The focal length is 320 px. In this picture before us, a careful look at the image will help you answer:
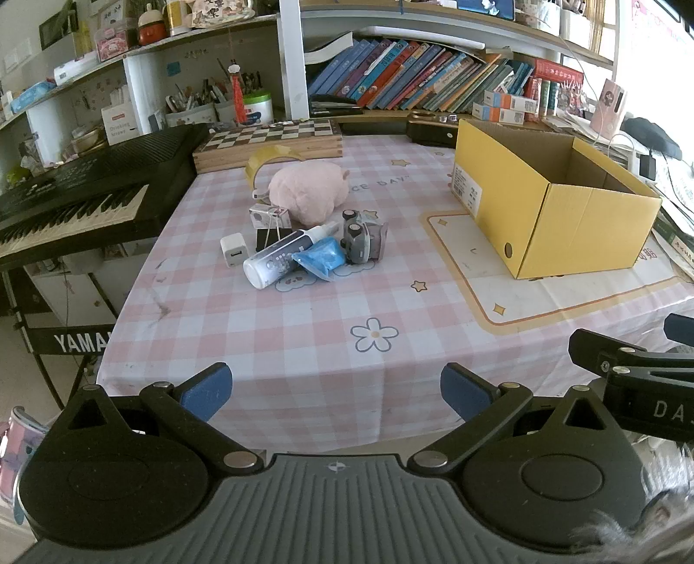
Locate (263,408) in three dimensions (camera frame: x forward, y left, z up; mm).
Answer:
(256, 60, -102)

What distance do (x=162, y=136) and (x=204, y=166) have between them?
17.1 cm

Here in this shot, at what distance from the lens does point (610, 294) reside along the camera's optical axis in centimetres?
28.1

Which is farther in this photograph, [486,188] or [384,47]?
[384,47]

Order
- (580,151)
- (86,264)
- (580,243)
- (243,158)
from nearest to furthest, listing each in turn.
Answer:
(580,243)
(580,151)
(243,158)
(86,264)

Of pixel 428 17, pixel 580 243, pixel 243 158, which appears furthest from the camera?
pixel 428 17

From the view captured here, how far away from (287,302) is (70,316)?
3.615ft

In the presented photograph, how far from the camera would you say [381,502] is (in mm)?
49

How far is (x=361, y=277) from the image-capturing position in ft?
1.030

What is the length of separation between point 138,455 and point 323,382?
19.6cm

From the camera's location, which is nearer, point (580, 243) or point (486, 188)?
point (580, 243)

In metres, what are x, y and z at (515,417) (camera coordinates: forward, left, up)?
(0.072, -0.048, -0.035)

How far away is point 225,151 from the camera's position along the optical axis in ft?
1.755

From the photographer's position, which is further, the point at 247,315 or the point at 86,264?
the point at 86,264

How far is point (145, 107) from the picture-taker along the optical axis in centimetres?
66.1

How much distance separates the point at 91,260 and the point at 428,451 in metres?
1.087

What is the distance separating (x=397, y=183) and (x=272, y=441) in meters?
0.388

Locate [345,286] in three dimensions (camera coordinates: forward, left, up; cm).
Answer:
(30.6, -0.9, 0.1)

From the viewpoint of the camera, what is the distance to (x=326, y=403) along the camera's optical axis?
0.259 m

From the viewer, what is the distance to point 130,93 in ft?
1.915

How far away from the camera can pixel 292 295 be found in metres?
0.300

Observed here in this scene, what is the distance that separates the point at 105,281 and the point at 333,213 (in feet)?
2.917

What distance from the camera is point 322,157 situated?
55.4 centimetres
